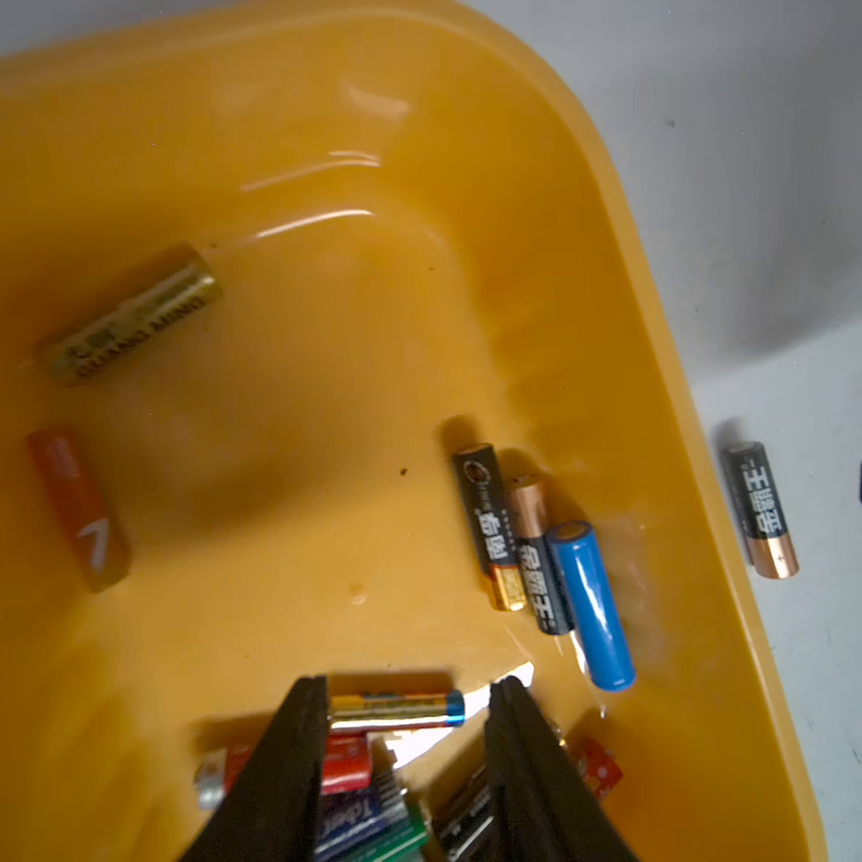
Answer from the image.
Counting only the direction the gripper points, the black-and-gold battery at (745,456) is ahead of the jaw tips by 0.094 m.
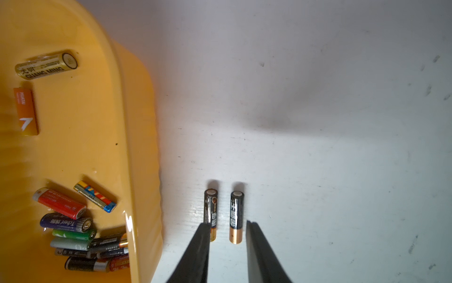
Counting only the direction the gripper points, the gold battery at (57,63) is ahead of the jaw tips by 0.088 m.
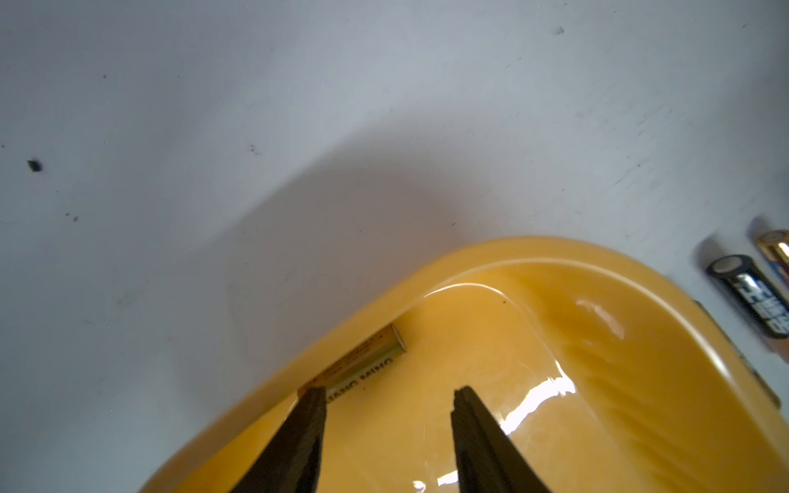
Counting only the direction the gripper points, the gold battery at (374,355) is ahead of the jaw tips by 0.018 m.
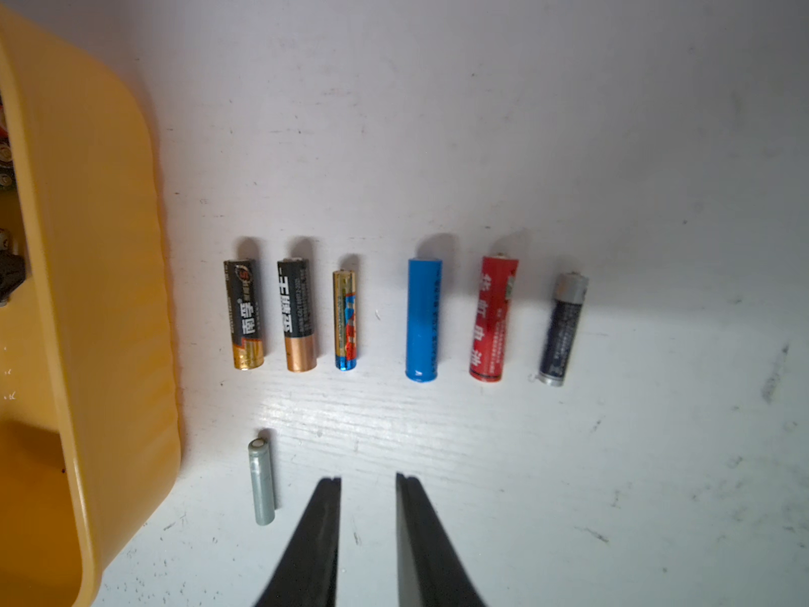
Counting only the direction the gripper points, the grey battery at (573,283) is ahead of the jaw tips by 0.056 m.
